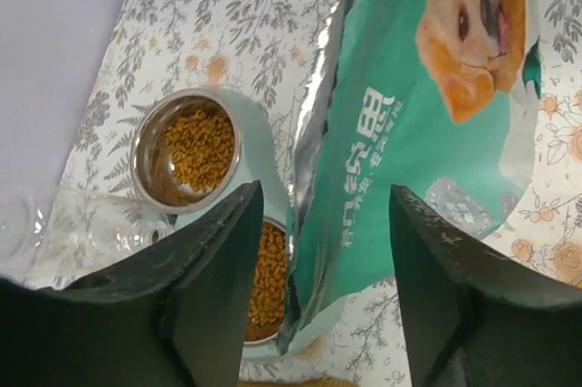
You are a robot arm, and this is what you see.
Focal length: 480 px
How should I move, left or right, to get my gripper in line with the bag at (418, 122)? Right.
Ignoring left-right and up-down, how far ahead of the fingers along the gripper's axis is the bag in cm? Round it. About 5 centimeters.
